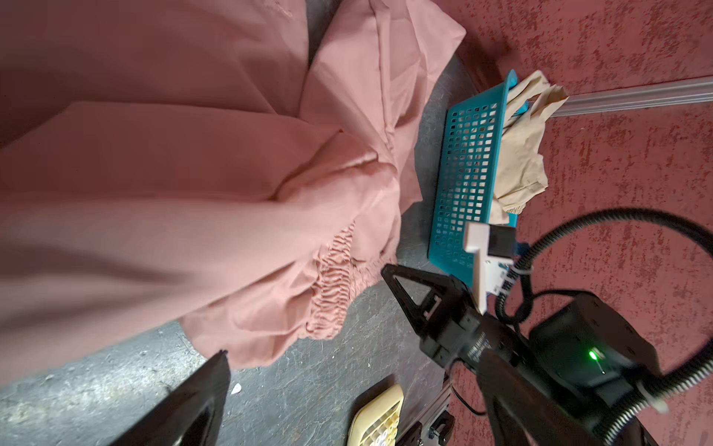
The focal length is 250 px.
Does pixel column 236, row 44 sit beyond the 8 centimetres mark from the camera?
yes
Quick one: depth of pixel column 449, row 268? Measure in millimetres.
That's 454 millimetres.
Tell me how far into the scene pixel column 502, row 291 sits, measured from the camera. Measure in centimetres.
Roughly 25.8 centimetres.
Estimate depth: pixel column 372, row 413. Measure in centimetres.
The camera is 37.3 centimetres from pixel column 372, row 413.
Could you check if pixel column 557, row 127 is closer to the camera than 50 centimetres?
no
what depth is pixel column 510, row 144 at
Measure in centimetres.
Close to 54.0 centimetres.
